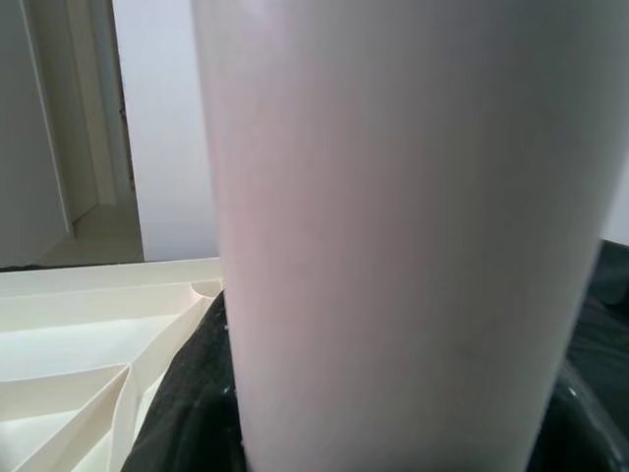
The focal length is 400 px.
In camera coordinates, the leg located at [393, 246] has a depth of 4.7 centimetres.
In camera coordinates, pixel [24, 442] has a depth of 25.6 centimetres.
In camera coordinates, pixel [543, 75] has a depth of 4.1 centimetres.
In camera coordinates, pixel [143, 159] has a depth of 43.6 centimetres.
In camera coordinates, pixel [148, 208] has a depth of 44.7 centimetres.
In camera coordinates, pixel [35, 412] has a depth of 27.8 centimetres.
